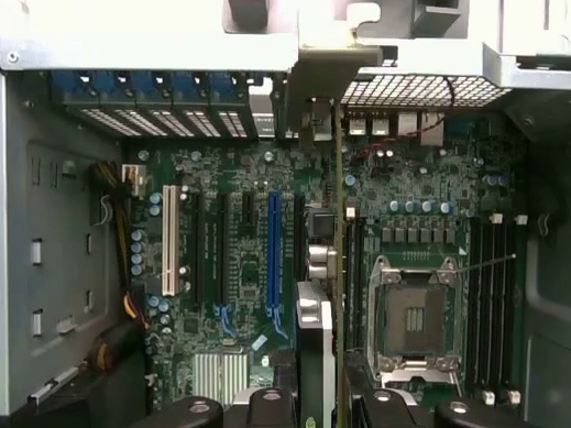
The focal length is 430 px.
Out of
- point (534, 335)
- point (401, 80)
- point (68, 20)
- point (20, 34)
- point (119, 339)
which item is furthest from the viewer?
point (68, 20)

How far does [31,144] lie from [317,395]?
0.193 meters

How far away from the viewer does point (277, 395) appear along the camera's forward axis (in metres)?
0.109

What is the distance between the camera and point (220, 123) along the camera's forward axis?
289mm

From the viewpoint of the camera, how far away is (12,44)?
20.1 cm

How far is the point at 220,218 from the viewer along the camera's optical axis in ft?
1.136

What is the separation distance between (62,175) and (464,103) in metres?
0.268

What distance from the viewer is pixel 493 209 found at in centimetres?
34.8

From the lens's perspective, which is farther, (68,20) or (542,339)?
(68,20)

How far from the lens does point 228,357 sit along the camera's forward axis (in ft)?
1.125

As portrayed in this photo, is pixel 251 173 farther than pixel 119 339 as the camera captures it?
Yes

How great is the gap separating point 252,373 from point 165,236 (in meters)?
0.130

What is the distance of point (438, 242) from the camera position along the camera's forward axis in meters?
0.348

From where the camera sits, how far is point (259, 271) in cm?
34.8

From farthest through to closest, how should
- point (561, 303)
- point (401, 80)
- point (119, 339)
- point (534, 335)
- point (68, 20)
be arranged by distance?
point (68, 20) > point (534, 335) > point (561, 303) > point (119, 339) > point (401, 80)

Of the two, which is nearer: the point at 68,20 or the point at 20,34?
the point at 20,34

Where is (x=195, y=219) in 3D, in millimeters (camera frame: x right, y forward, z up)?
(-72, 346, -5)

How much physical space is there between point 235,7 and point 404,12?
14.1 cm

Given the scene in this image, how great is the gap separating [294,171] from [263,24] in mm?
126

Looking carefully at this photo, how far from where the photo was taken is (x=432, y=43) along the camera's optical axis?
201mm

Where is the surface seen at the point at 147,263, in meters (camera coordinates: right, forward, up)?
(-0.110, 0.347, -0.040)

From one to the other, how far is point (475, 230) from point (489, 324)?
7.8cm

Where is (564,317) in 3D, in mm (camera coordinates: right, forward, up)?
(201, 303, -74)
